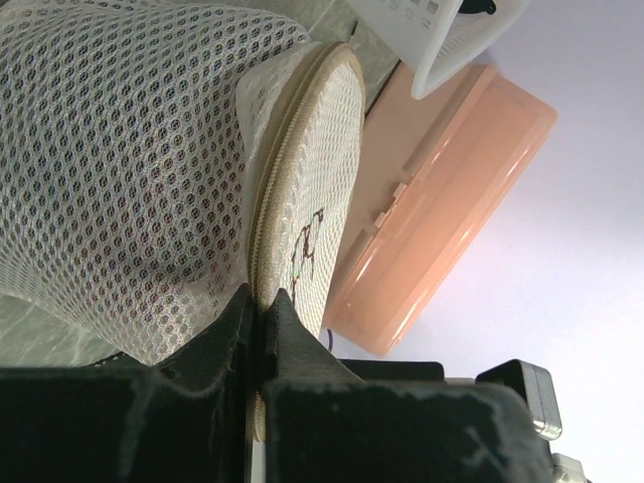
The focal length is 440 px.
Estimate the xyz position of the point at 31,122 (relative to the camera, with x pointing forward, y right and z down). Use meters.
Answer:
(0.134, -0.095, -0.039)

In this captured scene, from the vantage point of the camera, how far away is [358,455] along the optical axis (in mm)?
31

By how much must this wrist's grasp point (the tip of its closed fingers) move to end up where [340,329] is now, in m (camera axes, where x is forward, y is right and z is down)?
(0.494, 0.046, 0.111)

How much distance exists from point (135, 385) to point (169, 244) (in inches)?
4.31

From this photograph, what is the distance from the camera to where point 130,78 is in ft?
0.434

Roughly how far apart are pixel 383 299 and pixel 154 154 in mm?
519

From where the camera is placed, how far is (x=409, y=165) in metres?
0.584

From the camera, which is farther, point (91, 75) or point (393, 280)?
point (393, 280)

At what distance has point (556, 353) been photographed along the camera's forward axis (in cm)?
74.9

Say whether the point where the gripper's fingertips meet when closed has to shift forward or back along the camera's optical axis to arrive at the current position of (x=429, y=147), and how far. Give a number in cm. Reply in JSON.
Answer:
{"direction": "forward", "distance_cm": 42.9}

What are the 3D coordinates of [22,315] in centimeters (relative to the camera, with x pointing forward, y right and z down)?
(25.0, -18.4, 4.6)

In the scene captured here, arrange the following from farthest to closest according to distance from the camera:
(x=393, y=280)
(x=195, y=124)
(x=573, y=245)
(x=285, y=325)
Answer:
(x=573, y=245)
(x=393, y=280)
(x=195, y=124)
(x=285, y=325)

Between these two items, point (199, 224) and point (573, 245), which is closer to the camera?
point (199, 224)

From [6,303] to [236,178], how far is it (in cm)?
19.1

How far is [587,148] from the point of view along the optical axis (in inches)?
28.10

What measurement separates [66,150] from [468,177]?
51.7 cm

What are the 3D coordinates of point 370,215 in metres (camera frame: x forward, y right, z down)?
(0.600, 0.065, -0.035)

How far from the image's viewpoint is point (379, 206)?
0.595 metres

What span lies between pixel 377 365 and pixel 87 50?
0.237 m

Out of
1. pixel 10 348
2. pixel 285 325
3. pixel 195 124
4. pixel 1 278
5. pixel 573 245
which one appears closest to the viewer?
pixel 285 325

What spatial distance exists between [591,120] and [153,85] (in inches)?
29.76

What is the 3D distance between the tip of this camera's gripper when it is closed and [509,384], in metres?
0.187

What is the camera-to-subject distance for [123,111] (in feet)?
0.431

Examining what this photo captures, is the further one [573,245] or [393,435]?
[573,245]

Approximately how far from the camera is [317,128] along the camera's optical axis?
0.137m

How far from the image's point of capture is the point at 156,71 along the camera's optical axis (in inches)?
5.26

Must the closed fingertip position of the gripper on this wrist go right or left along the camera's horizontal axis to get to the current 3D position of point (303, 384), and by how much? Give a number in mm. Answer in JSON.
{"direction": "right", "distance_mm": 18}
